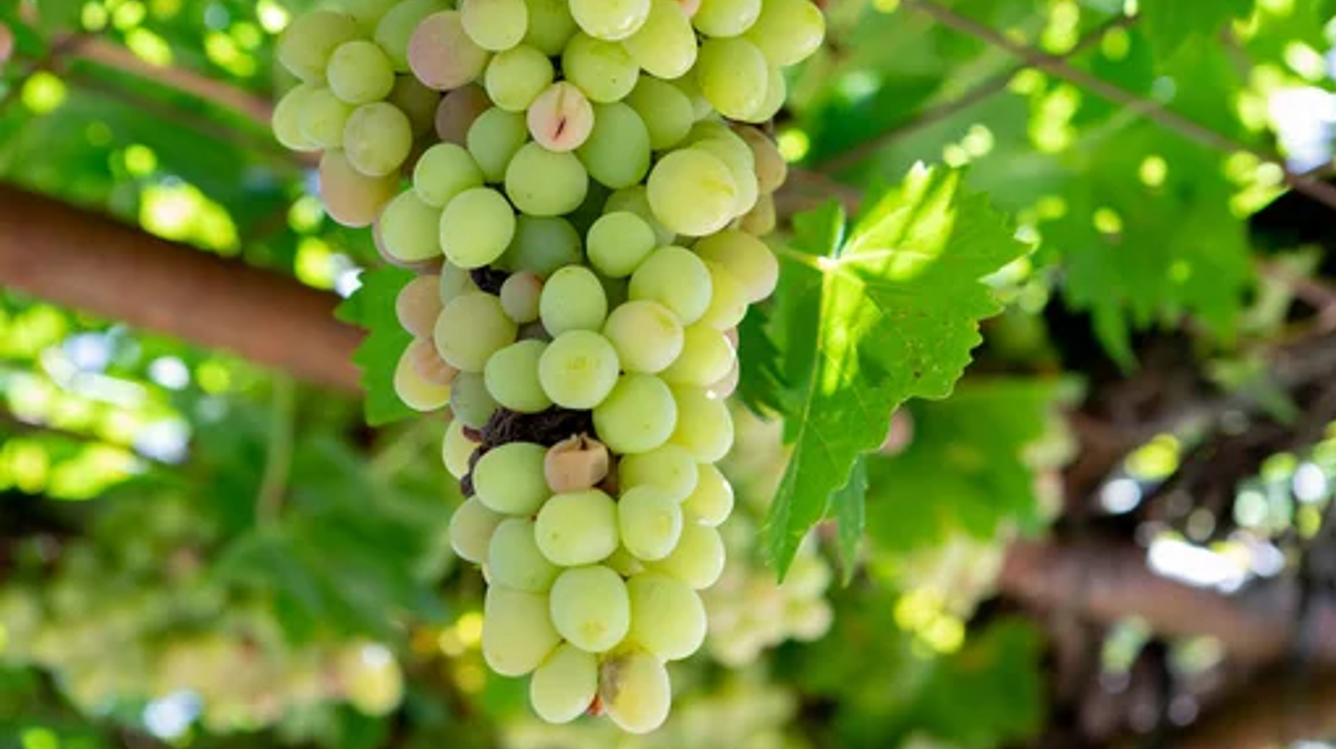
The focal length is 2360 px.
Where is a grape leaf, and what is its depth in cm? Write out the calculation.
Pixel: (876, 328)
Opposite edges: (766, 543), (954, 171)
Apparent size = sqrt((954 - 766)^2 + (543 - 171)^2) = 417 px
Physical size: about 11.5 cm
Distance = focal length * physical size / apparent size = 2360 * 11.5 / 417 = 65.1 cm
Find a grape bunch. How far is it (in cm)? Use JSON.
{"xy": [567, 244], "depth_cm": 58.5}
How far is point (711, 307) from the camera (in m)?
0.592
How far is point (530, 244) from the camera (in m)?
0.584
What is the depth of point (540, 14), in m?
0.592
